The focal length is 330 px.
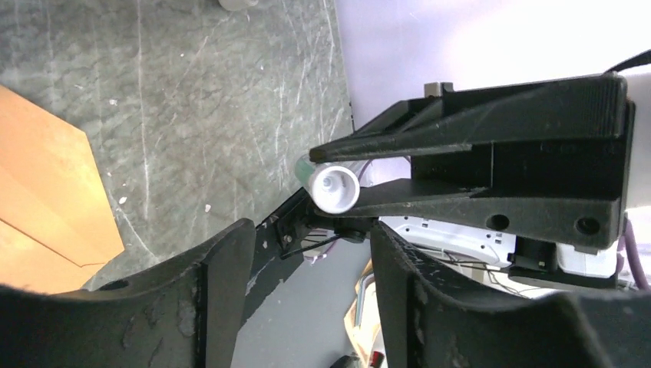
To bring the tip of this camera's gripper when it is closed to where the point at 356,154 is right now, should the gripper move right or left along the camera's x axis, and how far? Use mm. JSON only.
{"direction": "right", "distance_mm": 20}

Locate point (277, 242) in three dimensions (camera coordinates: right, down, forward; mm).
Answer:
(-77, 93, 544)

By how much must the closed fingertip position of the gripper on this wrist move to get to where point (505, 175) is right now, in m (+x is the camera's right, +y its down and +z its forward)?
(0.092, -0.023, 0.007)

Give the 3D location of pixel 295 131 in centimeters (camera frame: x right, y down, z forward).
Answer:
(-5.0, -9.4, 56.9)

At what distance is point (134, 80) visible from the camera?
12.93 inches

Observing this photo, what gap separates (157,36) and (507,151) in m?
0.352

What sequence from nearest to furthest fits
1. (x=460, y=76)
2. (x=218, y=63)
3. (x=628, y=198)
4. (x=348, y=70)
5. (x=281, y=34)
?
(x=628, y=198), (x=218, y=63), (x=281, y=34), (x=460, y=76), (x=348, y=70)

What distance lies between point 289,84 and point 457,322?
0.531m

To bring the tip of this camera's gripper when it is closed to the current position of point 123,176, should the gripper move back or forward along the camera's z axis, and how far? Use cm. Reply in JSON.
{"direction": "forward", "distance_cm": 17.7}

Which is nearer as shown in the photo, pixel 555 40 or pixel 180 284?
pixel 180 284

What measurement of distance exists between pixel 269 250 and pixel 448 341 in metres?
0.488

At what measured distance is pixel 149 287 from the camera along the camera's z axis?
73mm

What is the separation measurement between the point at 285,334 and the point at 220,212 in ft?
0.915

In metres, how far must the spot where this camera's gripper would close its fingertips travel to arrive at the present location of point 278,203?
0.399

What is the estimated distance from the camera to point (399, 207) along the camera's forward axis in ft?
0.488

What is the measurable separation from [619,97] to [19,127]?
352mm

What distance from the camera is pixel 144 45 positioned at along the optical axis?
33.4 cm

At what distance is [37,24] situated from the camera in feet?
0.853

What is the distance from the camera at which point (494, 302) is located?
0.200ft

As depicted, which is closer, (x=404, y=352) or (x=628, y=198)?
(x=404, y=352)

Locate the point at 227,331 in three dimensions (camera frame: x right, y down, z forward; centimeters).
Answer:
(-3.2, 4.8, 10.9)

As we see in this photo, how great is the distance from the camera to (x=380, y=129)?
0.171m

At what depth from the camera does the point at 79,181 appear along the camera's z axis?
27.9 cm

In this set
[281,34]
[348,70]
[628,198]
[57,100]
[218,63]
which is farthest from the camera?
[348,70]

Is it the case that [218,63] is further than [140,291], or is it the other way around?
[218,63]

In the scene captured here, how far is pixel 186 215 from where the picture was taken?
0.393 metres

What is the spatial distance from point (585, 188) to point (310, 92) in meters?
0.507
